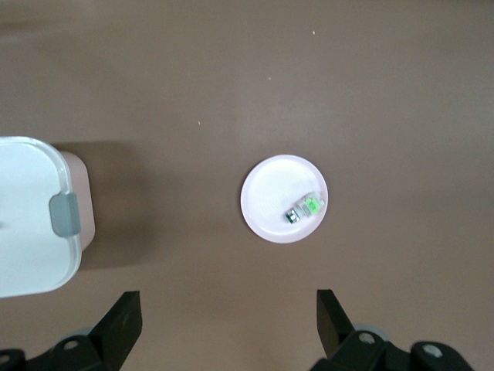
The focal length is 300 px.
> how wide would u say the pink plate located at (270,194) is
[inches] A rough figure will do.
about 7 in
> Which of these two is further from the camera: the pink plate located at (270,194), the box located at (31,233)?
the pink plate
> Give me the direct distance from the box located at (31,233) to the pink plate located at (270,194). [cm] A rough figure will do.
about 42 cm
